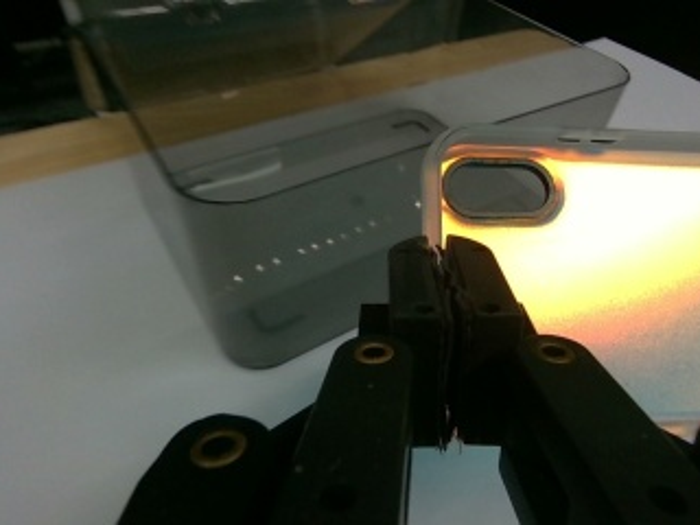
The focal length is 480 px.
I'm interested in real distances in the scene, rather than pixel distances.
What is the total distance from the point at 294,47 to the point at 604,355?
0.898 ft

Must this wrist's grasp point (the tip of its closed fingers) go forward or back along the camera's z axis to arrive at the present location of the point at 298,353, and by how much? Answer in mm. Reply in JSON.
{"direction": "forward", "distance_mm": 113}

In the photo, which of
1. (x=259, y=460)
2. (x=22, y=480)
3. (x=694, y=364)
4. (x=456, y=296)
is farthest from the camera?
(x=22, y=480)

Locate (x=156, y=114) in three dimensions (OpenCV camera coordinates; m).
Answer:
(-0.119, -0.092, 0.305)

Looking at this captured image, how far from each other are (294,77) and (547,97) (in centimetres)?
17.0

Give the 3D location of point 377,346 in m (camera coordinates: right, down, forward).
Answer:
(0.004, 0.013, 0.072)

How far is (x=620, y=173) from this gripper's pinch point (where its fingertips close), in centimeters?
6.0

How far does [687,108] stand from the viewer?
0.42 m

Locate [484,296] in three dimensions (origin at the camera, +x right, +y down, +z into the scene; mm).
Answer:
(23, 6, 79)

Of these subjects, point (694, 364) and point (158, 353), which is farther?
point (158, 353)

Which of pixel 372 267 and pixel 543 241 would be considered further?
pixel 372 267

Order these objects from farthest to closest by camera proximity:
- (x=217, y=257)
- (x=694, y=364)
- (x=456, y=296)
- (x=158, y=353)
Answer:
(x=158, y=353), (x=217, y=257), (x=694, y=364), (x=456, y=296)

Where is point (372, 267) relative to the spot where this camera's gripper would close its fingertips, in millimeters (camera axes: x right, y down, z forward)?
(-9, -5, 98)

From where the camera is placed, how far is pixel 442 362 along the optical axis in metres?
0.08

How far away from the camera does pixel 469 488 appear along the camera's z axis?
0.18m

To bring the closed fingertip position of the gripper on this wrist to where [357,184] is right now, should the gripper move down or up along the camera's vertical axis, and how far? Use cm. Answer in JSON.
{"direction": "up", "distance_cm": 3.5}

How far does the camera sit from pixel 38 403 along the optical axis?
20.8cm

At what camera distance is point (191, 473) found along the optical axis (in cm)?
5.4

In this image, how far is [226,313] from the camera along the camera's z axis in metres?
0.19

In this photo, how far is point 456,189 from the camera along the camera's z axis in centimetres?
12.7

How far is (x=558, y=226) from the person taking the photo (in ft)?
0.39

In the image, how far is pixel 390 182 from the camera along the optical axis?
0.18 meters

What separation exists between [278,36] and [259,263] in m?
0.19

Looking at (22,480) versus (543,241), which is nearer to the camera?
(543,241)

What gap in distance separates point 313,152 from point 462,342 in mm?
281

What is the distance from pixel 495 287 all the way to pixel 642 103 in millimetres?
445
